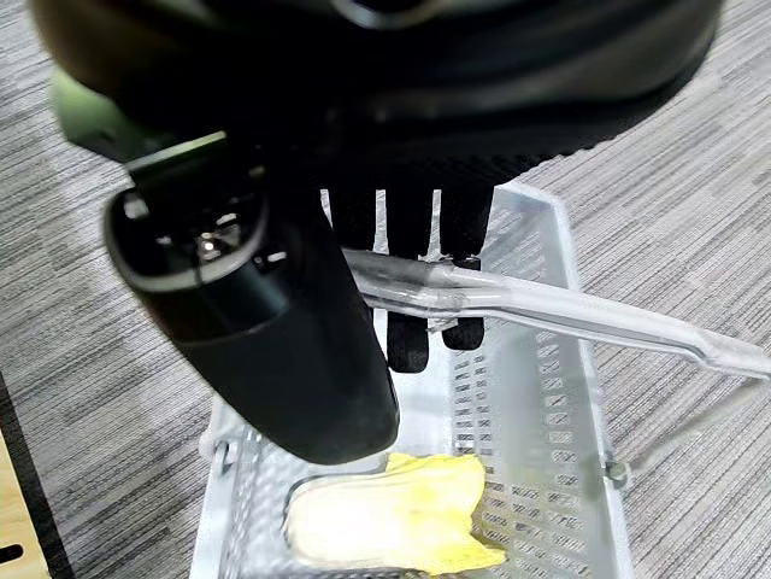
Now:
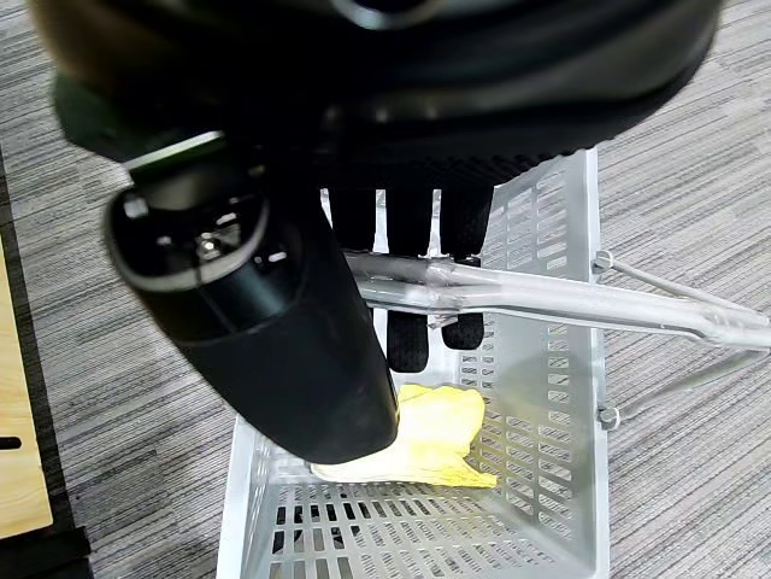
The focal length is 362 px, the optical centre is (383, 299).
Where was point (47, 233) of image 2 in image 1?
[16, 308]
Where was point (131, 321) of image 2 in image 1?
[121, 391]
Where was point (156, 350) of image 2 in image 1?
[152, 418]
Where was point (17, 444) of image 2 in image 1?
[19, 553]
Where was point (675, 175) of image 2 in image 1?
[647, 161]
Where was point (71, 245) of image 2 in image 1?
[44, 318]
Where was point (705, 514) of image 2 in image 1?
[734, 494]
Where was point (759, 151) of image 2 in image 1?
[722, 126]
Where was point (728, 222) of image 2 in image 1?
[705, 200]
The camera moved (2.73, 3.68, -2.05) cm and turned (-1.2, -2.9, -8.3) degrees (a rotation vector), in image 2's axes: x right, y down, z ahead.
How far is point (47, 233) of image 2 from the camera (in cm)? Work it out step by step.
Match in image 1: (16, 308)
Lens distortion: small
With the camera's turn undone = (16, 308) rotated by (1.2, 2.9, 8.3) degrees = (54, 251)
Parallax in y = 251 − 233 = 18 px
Pixels from centre = 251 − 299 = -48 px
Depth = (focal length × move down − pixels from centre × move ahead) / parallax = (362 × 3.68 − (-48) × (-2.05)) / 18 = (1332.16 − 98.4) / 18 = 1233.76 / 18 = 68.5 cm
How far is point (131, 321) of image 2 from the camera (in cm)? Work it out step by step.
Match in image 1: (121, 391)
Lens distortion: small
With the camera's turn undone = (121, 391) rotated by (1.2, 2.9, 8.3) degrees = (139, 344)
Parallax in y = 344 − 321 = 23 px
Pixels from centre = 344 − 299 = 45 px
Depth = (focal length × move down − pixels from centre × move ahead) / parallax = (362 × 3.68 − 45 × (-2.05)) / 23 = (1332.16 − (-92.25)) / 23 = 1424.41 / 23 = 61.9 cm
